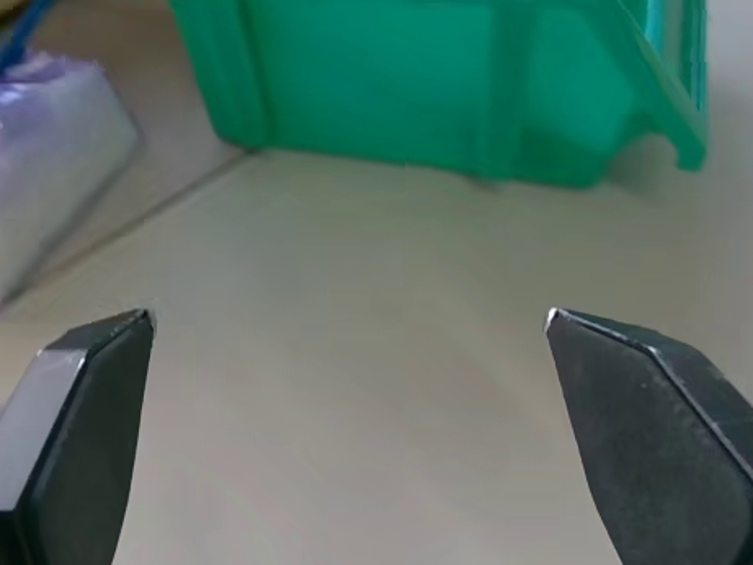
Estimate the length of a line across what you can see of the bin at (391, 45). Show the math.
Actual size: about 17.8 cm
Edges: (187, 45), (704, 45)
Size in the image = 704 - 187 = 517 px
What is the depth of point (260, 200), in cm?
25.2
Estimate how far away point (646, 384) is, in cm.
7.6
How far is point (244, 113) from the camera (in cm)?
24.7
